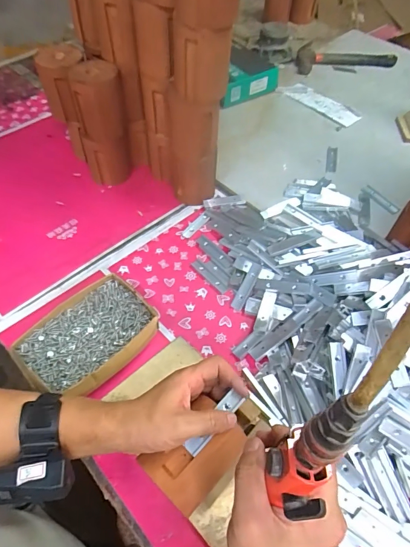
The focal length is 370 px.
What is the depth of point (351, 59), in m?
0.940
